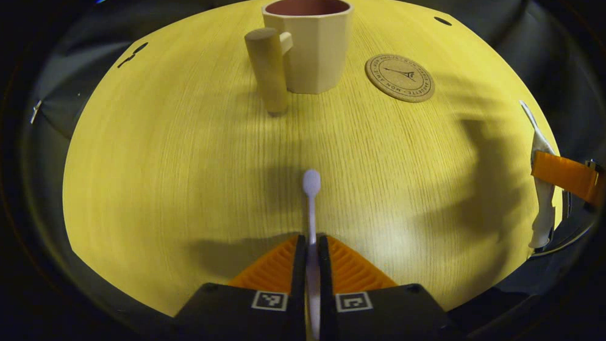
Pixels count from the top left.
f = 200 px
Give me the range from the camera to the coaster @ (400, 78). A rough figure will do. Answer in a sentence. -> Seen from the camera, the coaster @ (400, 78) lies at a depth of 0.18 meters.
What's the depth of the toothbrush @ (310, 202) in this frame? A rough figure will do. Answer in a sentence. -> The toothbrush @ (310, 202) appears at a camera distance of 0.15 meters.
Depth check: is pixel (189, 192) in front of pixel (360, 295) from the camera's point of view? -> No.
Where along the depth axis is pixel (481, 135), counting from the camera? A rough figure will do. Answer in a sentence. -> From the viewpoint of this photo, pixel (481, 135) is 0.16 meters away.
